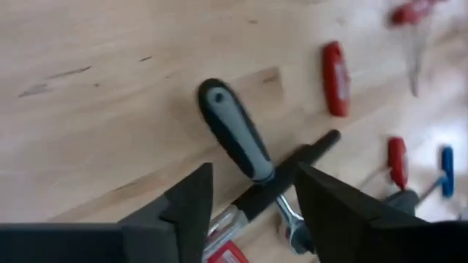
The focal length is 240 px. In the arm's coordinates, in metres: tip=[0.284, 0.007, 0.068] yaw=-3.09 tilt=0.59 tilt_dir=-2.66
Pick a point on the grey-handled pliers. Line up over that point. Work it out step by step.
Grey-handled pliers: pixel (235, 139)
Going straight down, the gripper lands at: (194, 148)
Gap right in the image ≈ 0.011 m
Gap up in the image ≈ 0.011 m
Image right, in the arm's axes = (cos(yaw), sin(yaw)) = (cos(-3.09), sin(-3.09)) = (-0.999, -0.052)
Image up, in the arm's axes = (-sin(yaw), cos(yaw)) = (0.052, -0.999)
Move = gap right × image right + gap up × image up = 0.011 × (-0.999, -0.052) + 0.011 × (0.052, -0.999) = (-0.010, -0.012) m
Goal = tip + move = (0.284, 0.007) + (-0.010, -0.012) = (0.274, -0.005) m
Distance to move = √((-0.010)² + (-0.012)²) = 0.016 m
Lined up to begin with (within 0.02 m)? 0.016 < 0.02, so yes
